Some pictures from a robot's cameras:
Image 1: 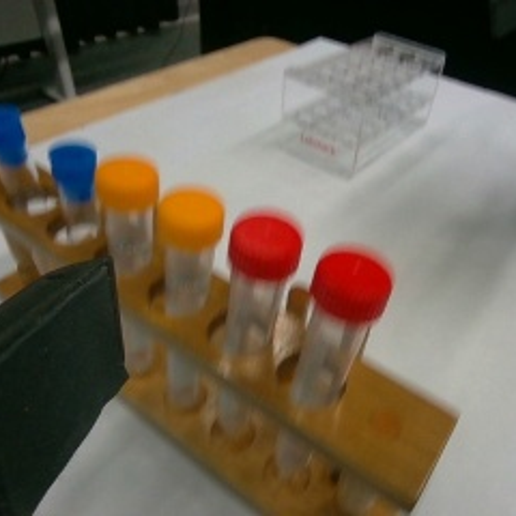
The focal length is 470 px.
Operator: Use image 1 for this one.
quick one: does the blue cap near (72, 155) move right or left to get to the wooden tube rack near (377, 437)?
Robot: right
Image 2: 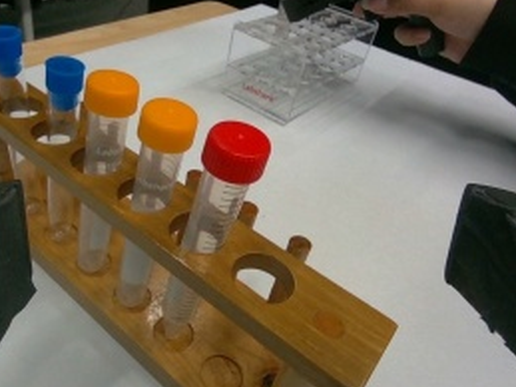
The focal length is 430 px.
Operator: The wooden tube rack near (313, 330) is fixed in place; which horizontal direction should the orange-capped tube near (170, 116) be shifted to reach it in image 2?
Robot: right
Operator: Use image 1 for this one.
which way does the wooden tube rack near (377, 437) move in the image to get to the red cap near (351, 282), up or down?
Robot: up
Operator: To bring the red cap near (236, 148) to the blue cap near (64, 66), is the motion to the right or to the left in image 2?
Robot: left
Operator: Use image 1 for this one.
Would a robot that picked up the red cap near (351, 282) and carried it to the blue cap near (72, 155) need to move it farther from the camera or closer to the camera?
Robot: farther
